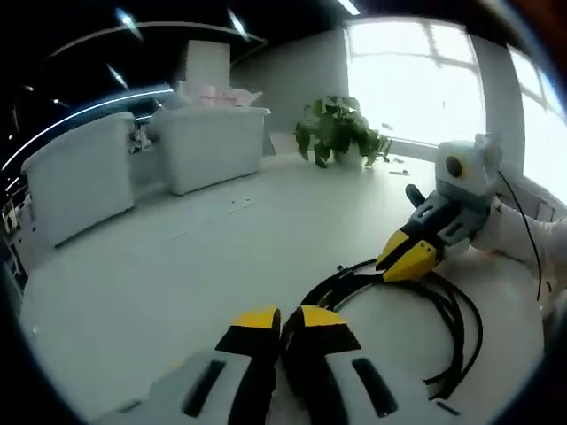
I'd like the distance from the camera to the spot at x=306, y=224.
Estimated at 29.9 cm.
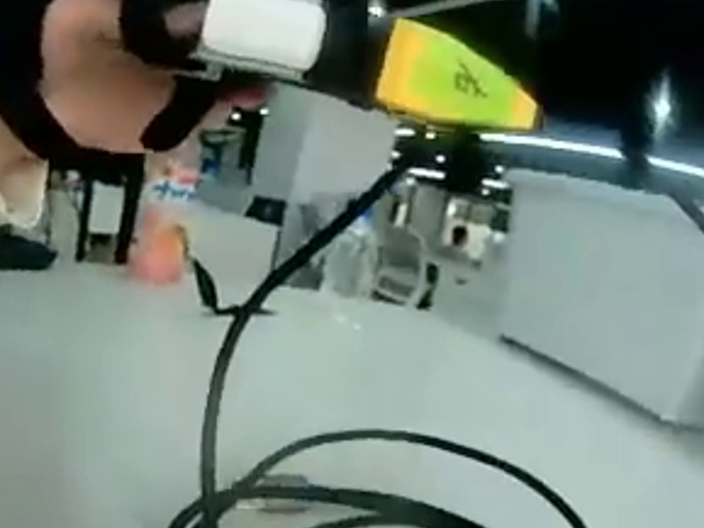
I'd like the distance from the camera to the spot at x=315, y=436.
Estimated at 25.5 cm.
